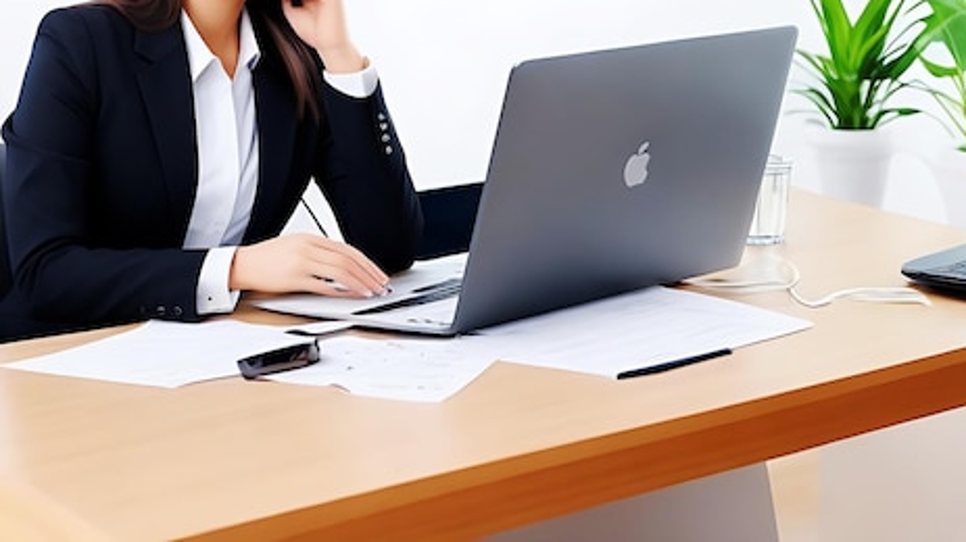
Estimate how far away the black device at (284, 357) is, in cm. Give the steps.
Edges: (238, 370), (320, 350)
Physical size ≈ 7.0 cm
Size in pixels = √((320 − 238)² + (370 − 350)²) = 84 px
Focal length ≈ 2820 px
Depth = focal length × physical size / size in pixels = 2820 × 7.0 / 84 = 235.0 cm
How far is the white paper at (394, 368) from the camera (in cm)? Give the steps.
Edges: (268, 377), (465, 387)
Physical size ≈ 16.3 cm
Size in pixels = √((465 − 268)² + (387 − 377)²) = 197 px
Depth = focal length × physical size / size in pixels = 2820 × 16.3 / 197 = 233.3 cm
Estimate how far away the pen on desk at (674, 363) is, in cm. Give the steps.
Edges: (616, 378), (732, 350)
Physical size ≈ 9.9 cm
Size in pixels = √((732 − 616)² + (378 − 350)²) = 119 px
Depth = focal length × physical size / size in pixels = 2820 × 9.9 / 119 = 234.6 cm
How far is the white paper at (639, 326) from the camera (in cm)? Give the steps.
Edges: (470, 338), (808, 322)
Physical size ≈ 29.4 cm
Size in pixels = √((808 − 470)² + (338 − 322)²) = 338 px
Depth = focal length × physical size / size in pixels = 2820 × 29.4 / 338 = 245.3 cm
